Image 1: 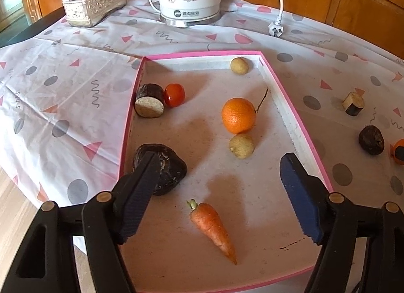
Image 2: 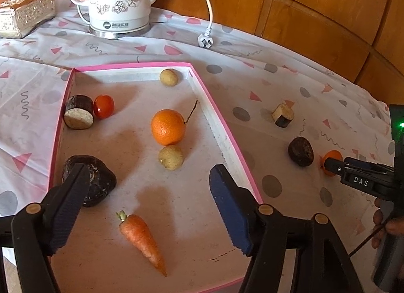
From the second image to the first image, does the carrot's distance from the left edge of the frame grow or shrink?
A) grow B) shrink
A)
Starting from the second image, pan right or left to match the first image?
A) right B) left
B)
